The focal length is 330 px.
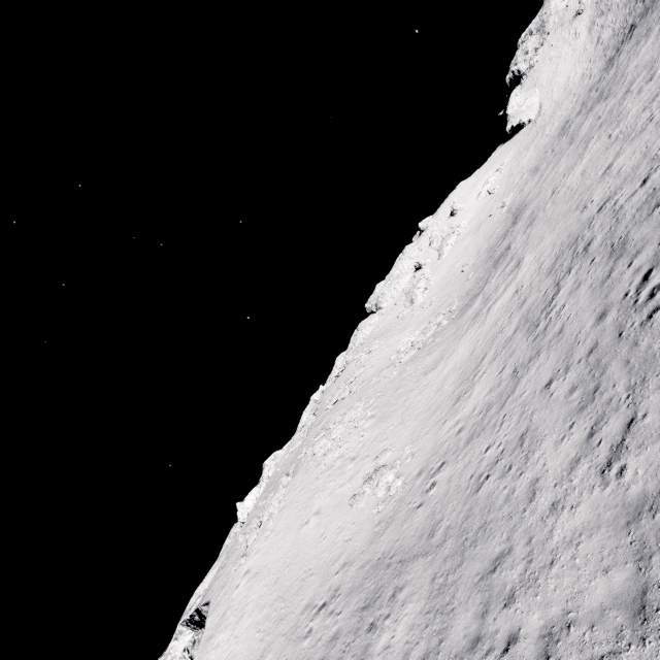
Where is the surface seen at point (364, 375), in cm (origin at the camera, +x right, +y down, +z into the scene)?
(449, 597, 4291)

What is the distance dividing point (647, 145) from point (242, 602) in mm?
39648

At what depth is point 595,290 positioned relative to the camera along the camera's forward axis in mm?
13945

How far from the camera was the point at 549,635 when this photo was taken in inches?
264

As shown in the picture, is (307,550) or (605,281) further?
(307,550)

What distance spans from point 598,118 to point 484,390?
3663cm

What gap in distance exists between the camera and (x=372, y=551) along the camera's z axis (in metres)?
15.9

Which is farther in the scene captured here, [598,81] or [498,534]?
[598,81]

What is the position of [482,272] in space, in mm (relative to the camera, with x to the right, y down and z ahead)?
(18452, -6943, 40031)

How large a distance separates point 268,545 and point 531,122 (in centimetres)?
9269

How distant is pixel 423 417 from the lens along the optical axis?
22734 millimetres

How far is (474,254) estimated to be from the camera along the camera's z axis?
2073 inches

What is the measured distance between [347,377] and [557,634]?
4241 centimetres

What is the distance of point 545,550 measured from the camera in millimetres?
8125

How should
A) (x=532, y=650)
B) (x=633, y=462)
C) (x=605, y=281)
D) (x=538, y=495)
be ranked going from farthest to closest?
(x=605, y=281), (x=538, y=495), (x=633, y=462), (x=532, y=650)

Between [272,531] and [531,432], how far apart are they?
2487cm

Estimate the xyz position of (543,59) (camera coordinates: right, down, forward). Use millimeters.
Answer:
(48592, -61472, 74938)

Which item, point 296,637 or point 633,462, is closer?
point 633,462

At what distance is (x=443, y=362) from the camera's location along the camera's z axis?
88.5ft

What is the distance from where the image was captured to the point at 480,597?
8.94 metres

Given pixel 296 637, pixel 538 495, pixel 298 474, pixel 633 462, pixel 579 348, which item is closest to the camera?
pixel 633 462

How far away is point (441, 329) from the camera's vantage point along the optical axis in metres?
34.9

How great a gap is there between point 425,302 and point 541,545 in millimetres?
46285
